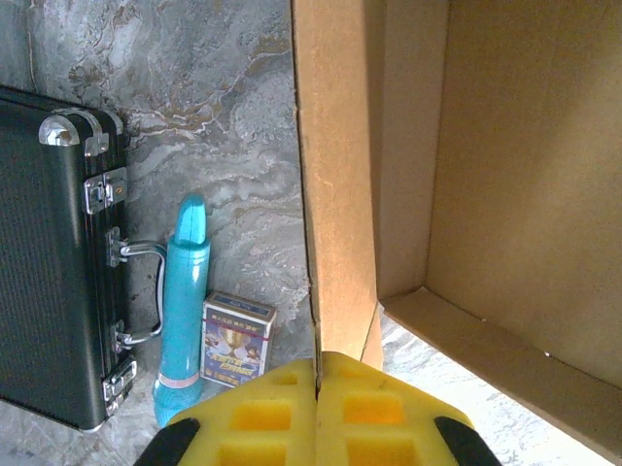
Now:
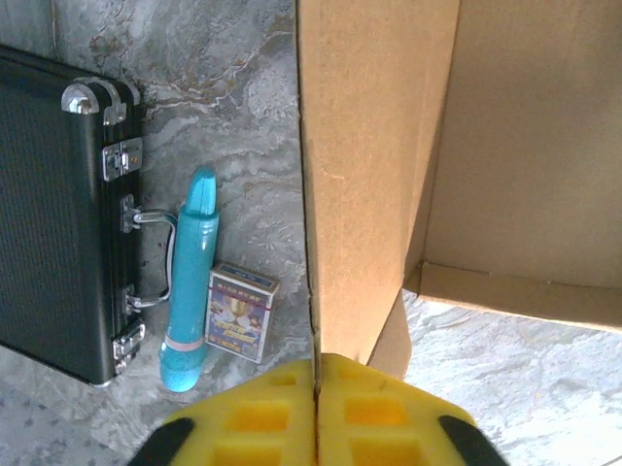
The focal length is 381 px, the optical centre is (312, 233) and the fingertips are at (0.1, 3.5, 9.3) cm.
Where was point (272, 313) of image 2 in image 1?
[270, 342]
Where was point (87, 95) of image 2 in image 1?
[67, 127]
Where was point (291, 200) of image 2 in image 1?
[284, 224]
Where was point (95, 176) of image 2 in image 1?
[78, 209]
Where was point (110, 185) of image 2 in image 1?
[94, 218]
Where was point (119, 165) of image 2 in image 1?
[102, 197]
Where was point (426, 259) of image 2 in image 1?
[425, 285]
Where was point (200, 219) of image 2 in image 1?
[191, 249]
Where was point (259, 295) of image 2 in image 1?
[256, 325]
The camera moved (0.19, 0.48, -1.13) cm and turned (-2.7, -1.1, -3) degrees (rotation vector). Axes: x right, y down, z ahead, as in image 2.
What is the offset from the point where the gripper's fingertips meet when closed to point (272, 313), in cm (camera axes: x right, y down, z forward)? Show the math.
Same point in image 1: (270, 342)
Lens distortion: small
With the camera's turn undone = (270, 342) rotated by (2.7, 1.1, 3) degrees = (273, 321)
Parallax in y = 321 - 313 = 8 px, too small to triangulate
Depth by eye ≈ 33.9 cm
Right of the camera = (x - centre x) × depth / focal length = (272 - 312) × 33.9 / 381 = -3.6 cm
Down from the camera = (y - centre y) × depth / focal length = (313 - 233) × 33.9 / 381 = 7.1 cm
From the fingertips = (right, down, depth) - fingertips = (-3.6, 7.1, 33.9) - (0.1, 3.5, 9.3) = (-3.7, 3.6, 24.6) cm
Would closing now pinch that exact spot? no
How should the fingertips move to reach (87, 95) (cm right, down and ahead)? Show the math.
Same point in image 1: (67, 127)
Lens distortion: small
With the camera's turn undone = (67, 127) rotated by (2.7, 1.1, 3) degrees = (80, 96)
Parallax in x = 80 - 87 = -7 px, too small to triangulate
Depth by eye ≈ 24.6 cm
Right of the camera ≈ -14.7 cm
Down from the camera ≈ -9.0 cm
From the fingertips = (right, down, depth) - fingertips = (-14.7, -9.0, 24.6) - (0.1, 3.5, 9.3) = (-14.8, -12.5, 15.3) cm
Would closing now pinch that exact spot? no
